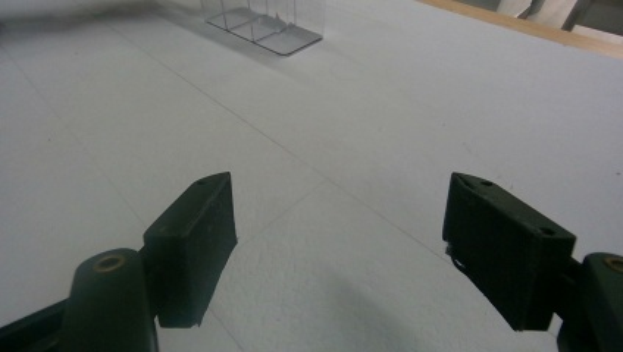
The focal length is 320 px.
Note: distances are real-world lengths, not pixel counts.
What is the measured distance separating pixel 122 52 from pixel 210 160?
185mm

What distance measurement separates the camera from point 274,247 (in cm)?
16.0

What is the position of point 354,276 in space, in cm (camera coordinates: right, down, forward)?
(2.1, 4.8, 15.1)

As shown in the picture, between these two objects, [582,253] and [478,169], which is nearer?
[582,253]

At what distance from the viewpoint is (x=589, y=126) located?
23.0 cm

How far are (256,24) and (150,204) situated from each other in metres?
0.227

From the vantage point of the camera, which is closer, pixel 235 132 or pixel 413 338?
pixel 413 338

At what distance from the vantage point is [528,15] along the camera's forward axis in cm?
184.7

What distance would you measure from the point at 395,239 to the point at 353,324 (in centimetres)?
4.9

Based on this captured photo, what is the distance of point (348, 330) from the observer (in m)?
0.135

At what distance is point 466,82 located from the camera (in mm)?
266

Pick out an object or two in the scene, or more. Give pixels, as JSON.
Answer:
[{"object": "clear divided box", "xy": [265, 22]}]

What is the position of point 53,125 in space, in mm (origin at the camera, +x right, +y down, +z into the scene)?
(-182, -36, 224)

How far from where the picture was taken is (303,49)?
303 mm

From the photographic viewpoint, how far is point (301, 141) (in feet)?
0.705

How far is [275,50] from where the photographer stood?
0.984ft

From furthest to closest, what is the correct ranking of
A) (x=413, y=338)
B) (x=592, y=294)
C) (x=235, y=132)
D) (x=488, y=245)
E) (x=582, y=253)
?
(x=235, y=132) → (x=582, y=253) → (x=413, y=338) → (x=488, y=245) → (x=592, y=294)

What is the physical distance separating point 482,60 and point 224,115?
236 mm
